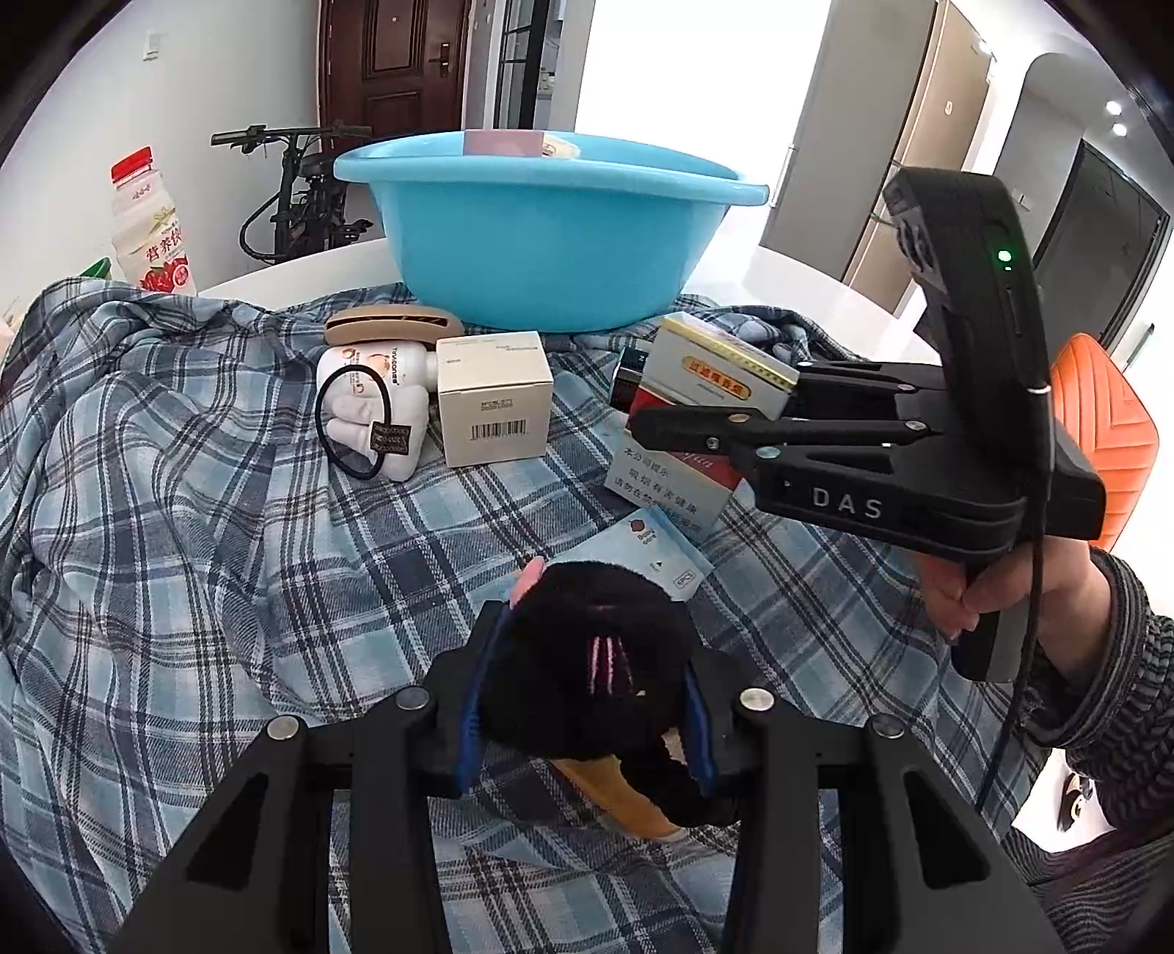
Relative to the plaid cloth located at [213, 488], is steering to the left a move away from or toward it?
toward
Is a right pan the correct fix for the plaid cloth located at [213, 488] being off-centre?
no
